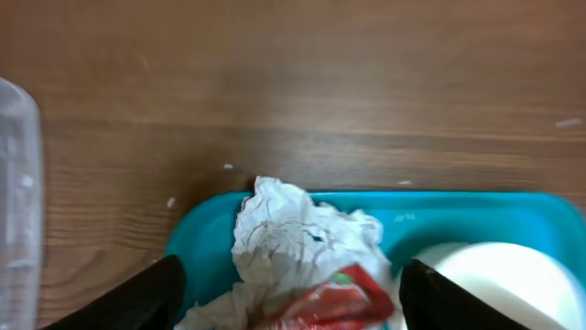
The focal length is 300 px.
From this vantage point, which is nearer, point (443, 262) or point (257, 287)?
point (443, 262)

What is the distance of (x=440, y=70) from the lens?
0.731 ft

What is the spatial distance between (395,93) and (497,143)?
90mm

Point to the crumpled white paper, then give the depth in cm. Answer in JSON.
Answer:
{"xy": [293, 230], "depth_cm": 20.1}

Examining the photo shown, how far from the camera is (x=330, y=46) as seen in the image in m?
0.215

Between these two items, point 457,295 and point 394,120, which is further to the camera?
point 394,120

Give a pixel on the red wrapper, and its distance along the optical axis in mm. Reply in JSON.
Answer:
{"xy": [343, 298], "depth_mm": 201}

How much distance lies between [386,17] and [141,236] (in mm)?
235

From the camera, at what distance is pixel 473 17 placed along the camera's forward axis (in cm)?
22.5

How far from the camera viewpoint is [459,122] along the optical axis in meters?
0.224

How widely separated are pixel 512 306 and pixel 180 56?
0.258 metres

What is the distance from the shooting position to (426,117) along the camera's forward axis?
0.222 m

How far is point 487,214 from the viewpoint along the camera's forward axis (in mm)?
223

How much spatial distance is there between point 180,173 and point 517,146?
0.834ft

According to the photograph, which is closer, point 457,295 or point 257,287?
point 457,295

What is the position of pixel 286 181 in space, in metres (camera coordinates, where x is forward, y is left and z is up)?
(0.212, 0.006, -0.011)

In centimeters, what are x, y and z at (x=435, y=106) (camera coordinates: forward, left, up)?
(22.3, -10.6, 4.4)

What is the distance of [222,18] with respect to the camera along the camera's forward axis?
0.682 ft

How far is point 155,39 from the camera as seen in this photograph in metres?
0.204
